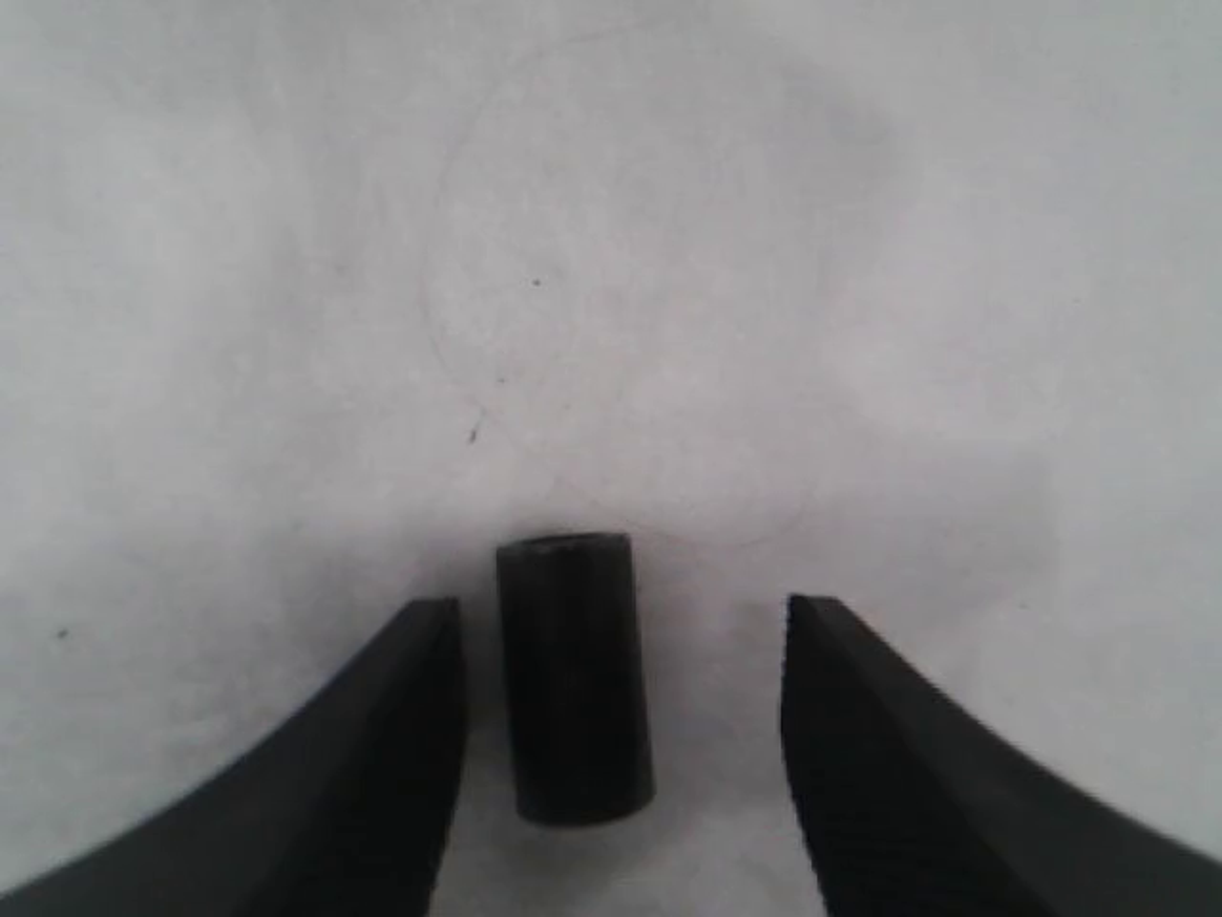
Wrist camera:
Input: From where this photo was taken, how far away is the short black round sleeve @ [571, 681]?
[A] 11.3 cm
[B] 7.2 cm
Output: A
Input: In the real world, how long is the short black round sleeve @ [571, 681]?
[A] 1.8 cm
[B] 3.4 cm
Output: B
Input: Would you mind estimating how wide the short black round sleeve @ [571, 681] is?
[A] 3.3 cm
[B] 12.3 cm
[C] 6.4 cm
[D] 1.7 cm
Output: D
